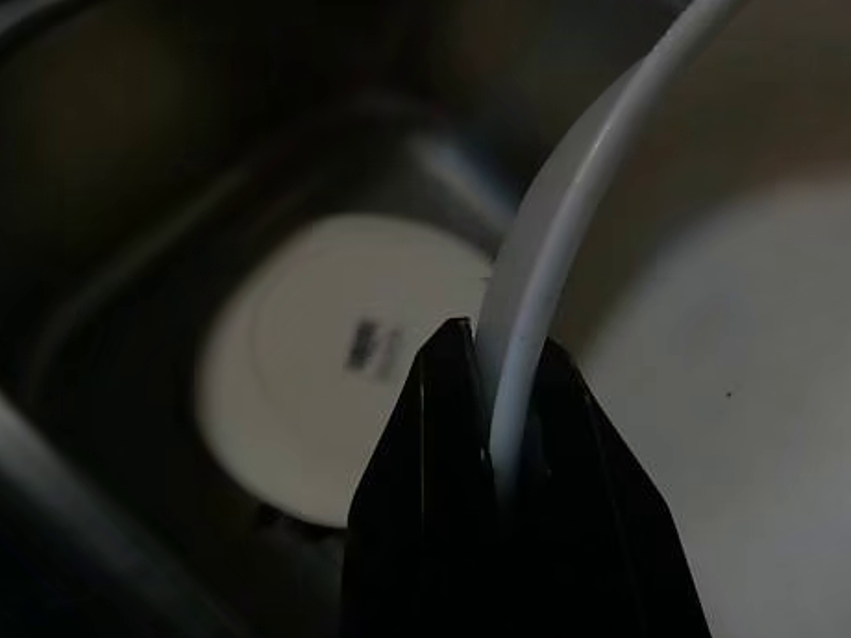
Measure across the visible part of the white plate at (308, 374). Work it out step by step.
True size ≈ 15.8 cm
Edges: (242, 484), (403, 219)
Apparent size = √((403 − 242)² + (484 − 219)²) = 310 px
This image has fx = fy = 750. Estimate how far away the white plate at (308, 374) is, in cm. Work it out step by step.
Depth = focal length × true size ÷ apparent size = 750 × 15.8 ÷ 310 = 38.2 cm
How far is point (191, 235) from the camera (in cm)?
38.7
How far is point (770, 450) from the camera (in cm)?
14.4
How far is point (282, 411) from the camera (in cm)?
33.4
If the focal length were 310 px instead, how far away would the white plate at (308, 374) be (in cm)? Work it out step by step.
Depth = focal length × true size ÷ apparent size = 310 × 15.8 ÷ 310 = 15.8 cm
